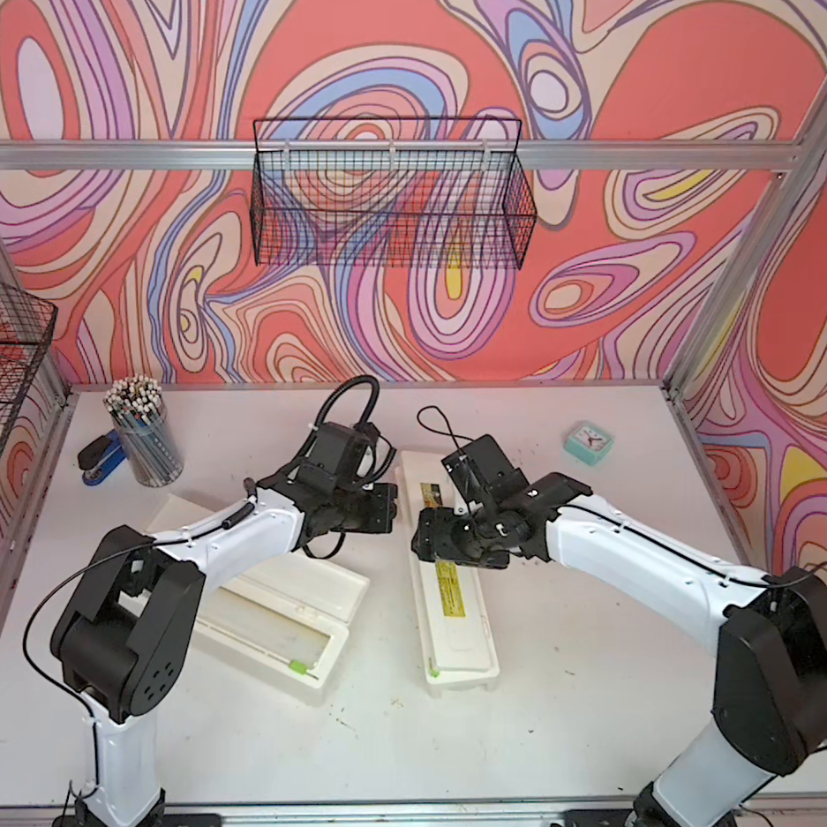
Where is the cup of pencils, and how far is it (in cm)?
(137, 403), 95.3 cm
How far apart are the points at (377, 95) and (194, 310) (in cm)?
46.5
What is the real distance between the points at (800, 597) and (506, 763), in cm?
47.6
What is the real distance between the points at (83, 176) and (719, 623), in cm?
96.9
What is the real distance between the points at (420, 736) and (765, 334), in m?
0.82
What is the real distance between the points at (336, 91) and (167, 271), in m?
0.40
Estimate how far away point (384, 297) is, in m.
1.12
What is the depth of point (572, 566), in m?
0.61
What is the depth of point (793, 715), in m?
0.45
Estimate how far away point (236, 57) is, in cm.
84.3
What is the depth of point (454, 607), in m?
0.82
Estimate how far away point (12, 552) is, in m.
1.06
